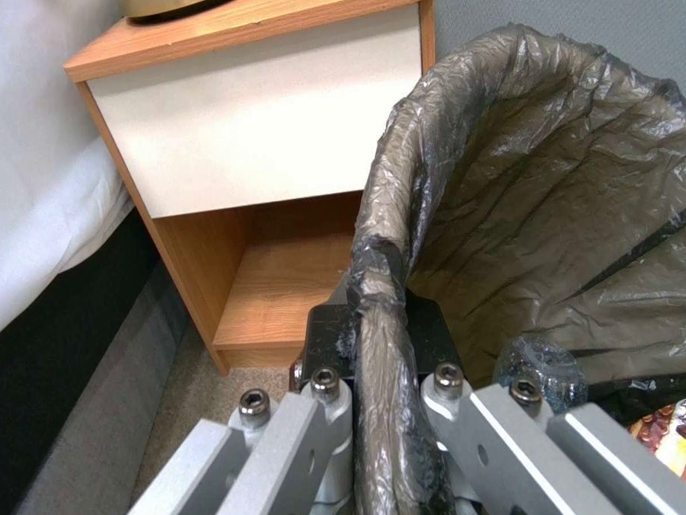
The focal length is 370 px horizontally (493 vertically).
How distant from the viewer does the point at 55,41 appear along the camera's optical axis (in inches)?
17.06

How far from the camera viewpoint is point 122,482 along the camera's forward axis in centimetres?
54.9

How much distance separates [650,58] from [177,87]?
61.9 centimetres

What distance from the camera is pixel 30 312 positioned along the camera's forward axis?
1.288 ft

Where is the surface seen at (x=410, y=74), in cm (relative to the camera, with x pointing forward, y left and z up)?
(38.0, -6.8, 13.9)

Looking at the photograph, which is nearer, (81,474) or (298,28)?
(298,28)

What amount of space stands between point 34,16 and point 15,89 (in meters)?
0.071

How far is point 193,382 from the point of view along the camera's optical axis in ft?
2.208

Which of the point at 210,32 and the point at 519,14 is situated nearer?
the point at 210,32

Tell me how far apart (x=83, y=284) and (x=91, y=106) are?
16.6 centimetres

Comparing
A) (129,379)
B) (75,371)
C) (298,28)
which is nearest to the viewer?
(298,28)

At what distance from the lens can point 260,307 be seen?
0.663 metres

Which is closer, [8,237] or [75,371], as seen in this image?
[8,237]

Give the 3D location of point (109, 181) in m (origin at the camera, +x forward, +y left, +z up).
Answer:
(0.474, 0.300, 0.073)

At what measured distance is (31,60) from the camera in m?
0.407

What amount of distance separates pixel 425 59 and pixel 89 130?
1.358 ft

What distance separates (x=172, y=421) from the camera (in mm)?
636

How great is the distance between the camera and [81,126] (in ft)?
1.504

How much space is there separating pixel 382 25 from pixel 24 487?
0.526 metres

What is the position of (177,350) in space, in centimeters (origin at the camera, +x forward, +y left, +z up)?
(71.8, 32.1, -13.5)

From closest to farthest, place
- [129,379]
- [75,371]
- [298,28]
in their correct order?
1. [298,28]
2. [75,371]
3. [129,379]

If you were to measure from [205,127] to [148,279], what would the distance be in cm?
26.3

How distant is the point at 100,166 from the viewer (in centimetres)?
46.8
